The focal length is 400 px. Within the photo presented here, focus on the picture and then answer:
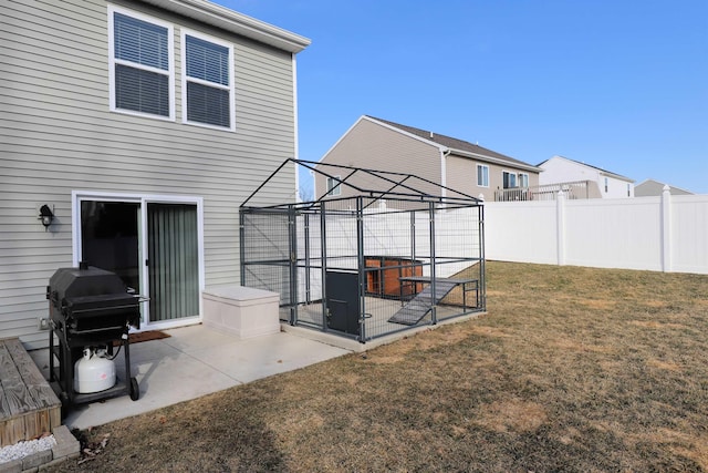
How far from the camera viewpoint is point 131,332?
6.18m

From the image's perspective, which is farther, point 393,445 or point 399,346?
point 399,346

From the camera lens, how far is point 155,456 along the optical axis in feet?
9.32

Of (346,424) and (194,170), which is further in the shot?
(194,170)

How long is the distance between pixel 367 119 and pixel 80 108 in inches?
572

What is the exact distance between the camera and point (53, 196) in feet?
17.9

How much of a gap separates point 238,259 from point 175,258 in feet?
3.72

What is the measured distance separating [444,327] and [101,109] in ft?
20.1

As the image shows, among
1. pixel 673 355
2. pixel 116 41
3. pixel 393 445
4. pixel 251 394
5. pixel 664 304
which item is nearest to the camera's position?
pixel 393 445

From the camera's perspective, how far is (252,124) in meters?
7.61

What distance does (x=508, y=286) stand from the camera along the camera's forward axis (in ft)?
33.2

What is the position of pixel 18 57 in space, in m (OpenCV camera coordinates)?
(-4.33, -2.31, 5.22)

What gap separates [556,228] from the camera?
39.0ft

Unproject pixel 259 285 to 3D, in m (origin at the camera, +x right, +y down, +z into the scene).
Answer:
(-1.80, 0.92, 7.69)

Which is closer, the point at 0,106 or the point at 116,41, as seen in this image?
the point at 0,106

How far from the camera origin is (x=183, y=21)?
6672 mm

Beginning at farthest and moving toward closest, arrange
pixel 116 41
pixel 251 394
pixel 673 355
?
pixel 116 41 → pixel 673 355 → pixel 251 394

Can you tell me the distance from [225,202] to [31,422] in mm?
4736

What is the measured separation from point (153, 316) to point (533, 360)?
5.61 m

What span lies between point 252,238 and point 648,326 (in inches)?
266

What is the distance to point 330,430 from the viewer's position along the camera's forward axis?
10.5 feet

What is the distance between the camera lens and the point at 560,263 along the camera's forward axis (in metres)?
11.8

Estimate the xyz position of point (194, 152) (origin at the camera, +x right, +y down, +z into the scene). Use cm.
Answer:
(-270, -142, 684)
